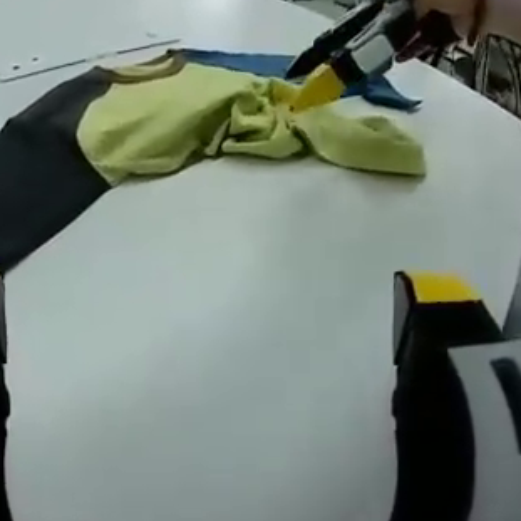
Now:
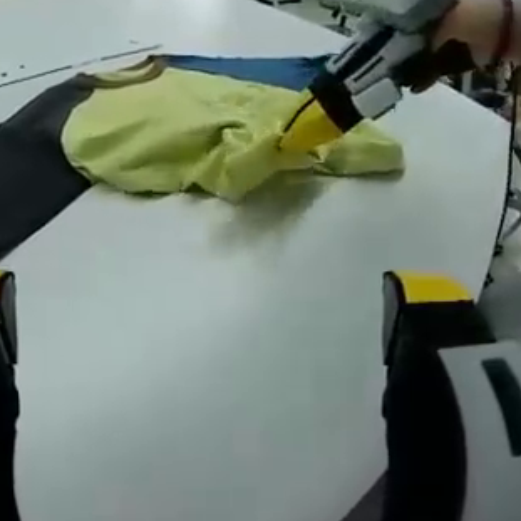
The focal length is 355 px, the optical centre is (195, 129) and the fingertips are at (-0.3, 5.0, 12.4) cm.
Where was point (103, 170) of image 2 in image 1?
[118, 163]
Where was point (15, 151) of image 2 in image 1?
[27, 147]
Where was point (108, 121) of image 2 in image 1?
[124, 114]
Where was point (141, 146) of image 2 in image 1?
[158, 139]
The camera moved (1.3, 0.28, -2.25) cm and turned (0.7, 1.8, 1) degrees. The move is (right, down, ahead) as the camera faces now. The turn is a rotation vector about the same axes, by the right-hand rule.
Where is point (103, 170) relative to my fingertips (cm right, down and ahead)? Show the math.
In image 1: (118, 163)
Lens distortion: small
Without the rotation = (118, 163) rotated by (-0.7, -1.8, -1) degrees = (107, 169)
Shift in x = 107 - 103 = 4 px, too small to triangulate
Estimated depth ≈ 30.5 cm
Right of the camera ≈ -8.2 cm
Down from the camera ≈ 3.6 cm
From the fingertips = (right, down, depth) - fingertips = (-8.2, 3.6, 30.5) - (-0.3, 5.0, 12.4) = (-7.9, -1.4, 18.1) cm
If I closed now, would that point be between the fingertips? no
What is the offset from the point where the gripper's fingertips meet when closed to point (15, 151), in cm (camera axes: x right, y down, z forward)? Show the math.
In image 1: (27, 147)
Lens distortion: too large to triangulate
Estimated depth ≈ 32.2 cm
Right of the camera ≈ -17.9 cm
Down from the camera ≈ 2.3 cm
From the fingertips = (right, down, depth) - fingertips = (-17.9, 2.3, 32.2) - (-0.3, 5.0, 12.4) = (-17.6, -2.7, 19.8) cm
If I closed now, would that point be between the fingertips? no
